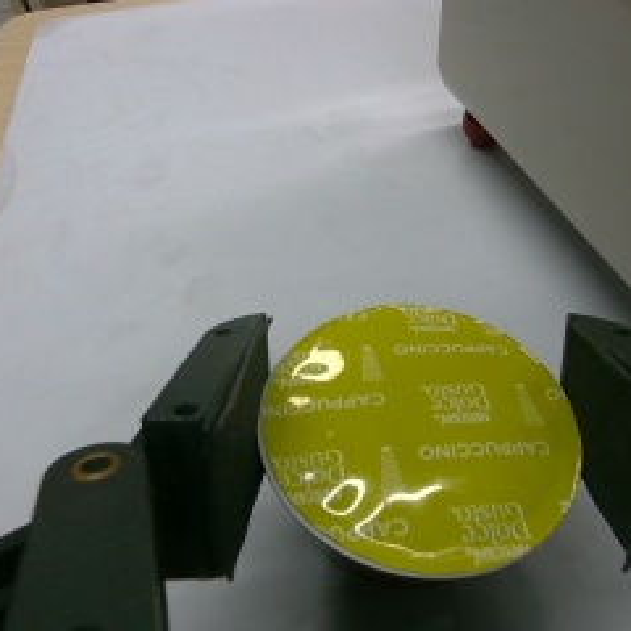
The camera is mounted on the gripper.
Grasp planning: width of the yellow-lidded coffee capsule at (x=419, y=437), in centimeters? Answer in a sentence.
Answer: The estimated width of the yellow-lidded coffee capsule at (x=419, y=437) is 4.8 cm.
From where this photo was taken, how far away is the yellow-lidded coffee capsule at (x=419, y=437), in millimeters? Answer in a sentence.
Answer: The camera is separated from the yellow-lidded coffee capsule at (x=419, y=437) by 84 mm.
